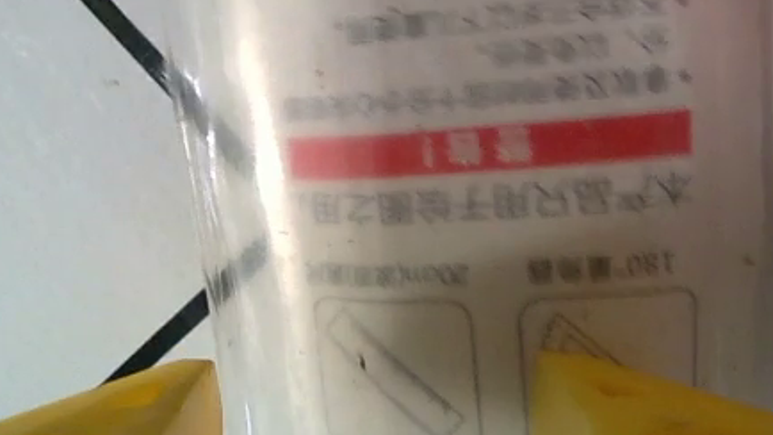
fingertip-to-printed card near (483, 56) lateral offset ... 0.013 metres right.
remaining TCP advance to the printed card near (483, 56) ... 0.010 metres.
